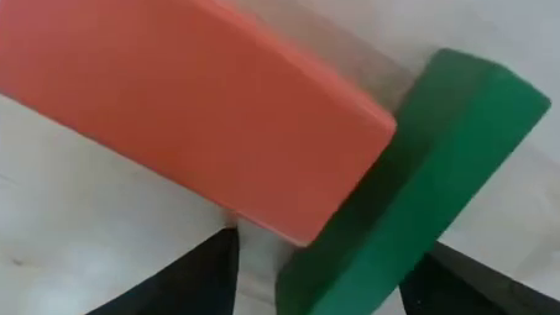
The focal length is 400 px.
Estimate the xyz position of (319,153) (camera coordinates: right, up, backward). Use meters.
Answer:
(0.007, 0.001, -0.067)

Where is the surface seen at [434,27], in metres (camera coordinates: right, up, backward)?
(0.033, 0.028, -0.088)

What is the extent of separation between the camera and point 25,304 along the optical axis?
0.371 feet

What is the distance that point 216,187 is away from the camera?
0.223ft

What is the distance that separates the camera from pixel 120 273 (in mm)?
110

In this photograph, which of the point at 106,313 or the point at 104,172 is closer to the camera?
the point at 106,313

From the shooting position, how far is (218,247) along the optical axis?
89mm

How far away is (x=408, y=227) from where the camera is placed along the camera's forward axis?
80mm

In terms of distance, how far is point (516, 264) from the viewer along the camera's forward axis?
0.113 m

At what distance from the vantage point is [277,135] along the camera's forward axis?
65 mm

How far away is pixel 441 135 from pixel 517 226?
0.174 ft

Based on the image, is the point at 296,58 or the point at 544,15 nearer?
the point at 296,58

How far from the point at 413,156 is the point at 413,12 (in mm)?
31

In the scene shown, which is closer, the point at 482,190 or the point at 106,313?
the point at 106,313

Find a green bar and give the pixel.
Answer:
(412,206)

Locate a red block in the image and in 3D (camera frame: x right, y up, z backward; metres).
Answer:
[178, 116], at (-0.016, 0.006, -0.063)

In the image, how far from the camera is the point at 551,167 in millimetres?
102

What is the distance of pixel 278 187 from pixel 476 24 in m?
0.058
